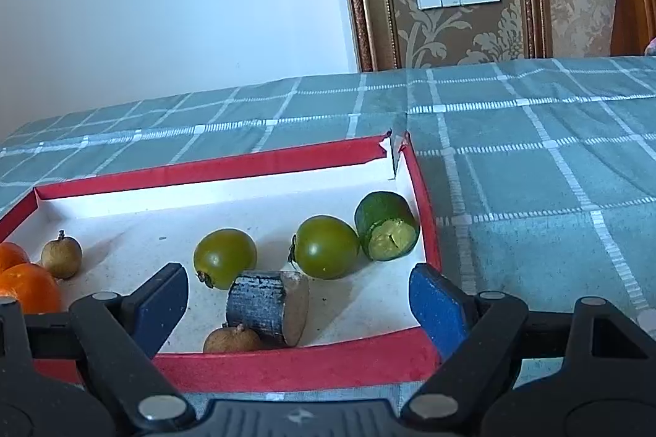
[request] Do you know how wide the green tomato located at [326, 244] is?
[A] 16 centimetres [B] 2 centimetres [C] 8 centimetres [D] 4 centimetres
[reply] [D] 4 centimetres
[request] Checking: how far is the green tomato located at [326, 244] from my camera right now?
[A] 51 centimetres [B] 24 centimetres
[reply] [B] 24 centimetres
